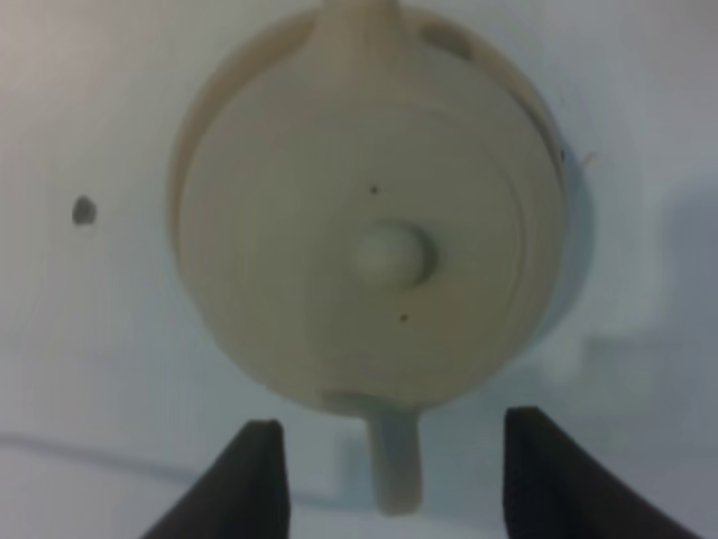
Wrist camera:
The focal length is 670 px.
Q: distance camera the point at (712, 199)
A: Around 7.6 inches
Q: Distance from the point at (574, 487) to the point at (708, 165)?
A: Around 5.4 inches
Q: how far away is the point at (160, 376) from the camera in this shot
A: Around 7.7 inches
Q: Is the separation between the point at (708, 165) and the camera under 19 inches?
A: Yes
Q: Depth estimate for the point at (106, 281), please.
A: Around 7.5 inches
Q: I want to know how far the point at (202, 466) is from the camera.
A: Around 7.9 inches
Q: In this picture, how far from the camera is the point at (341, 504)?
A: Around 8.1 inches
